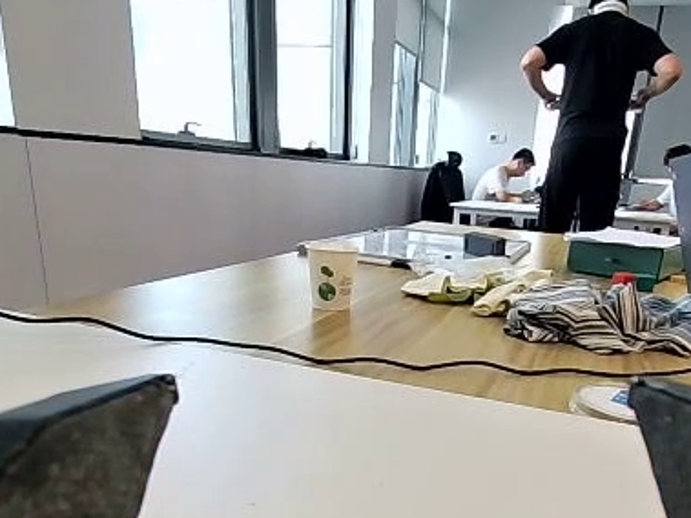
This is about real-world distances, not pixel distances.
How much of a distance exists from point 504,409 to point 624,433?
86mm

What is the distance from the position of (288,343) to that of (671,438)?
528mm

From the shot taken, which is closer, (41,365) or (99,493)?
(99,493)

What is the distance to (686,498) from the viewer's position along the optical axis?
68 mm

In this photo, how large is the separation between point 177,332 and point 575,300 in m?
0.463

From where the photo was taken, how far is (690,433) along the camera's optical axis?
0.068m

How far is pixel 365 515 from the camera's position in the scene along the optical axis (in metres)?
0.277

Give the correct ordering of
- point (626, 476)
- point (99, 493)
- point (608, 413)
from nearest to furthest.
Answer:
point (99, 493), point (626, 476), point (608, 413)

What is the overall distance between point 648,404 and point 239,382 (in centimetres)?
39.9

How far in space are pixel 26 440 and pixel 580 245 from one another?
3.739 feet

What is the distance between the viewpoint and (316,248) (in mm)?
748

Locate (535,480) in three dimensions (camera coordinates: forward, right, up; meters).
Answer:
(0.309, 0.114, -0.133)

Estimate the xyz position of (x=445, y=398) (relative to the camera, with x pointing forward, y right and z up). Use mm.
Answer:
(421, 79, -110)

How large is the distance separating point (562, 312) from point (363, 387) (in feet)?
1.040

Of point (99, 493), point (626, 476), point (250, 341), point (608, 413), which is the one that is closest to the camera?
point (99, 493)

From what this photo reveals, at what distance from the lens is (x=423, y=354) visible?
22.39 inches

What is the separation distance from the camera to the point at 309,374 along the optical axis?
0.463 metres

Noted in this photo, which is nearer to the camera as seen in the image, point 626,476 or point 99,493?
point 99,493

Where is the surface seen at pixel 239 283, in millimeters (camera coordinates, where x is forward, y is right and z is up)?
(853, -159, -40)

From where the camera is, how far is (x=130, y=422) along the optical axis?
78 mm

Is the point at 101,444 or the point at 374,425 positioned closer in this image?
the point at 101,444

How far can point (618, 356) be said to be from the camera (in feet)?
1.904

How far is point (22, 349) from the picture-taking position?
511mm
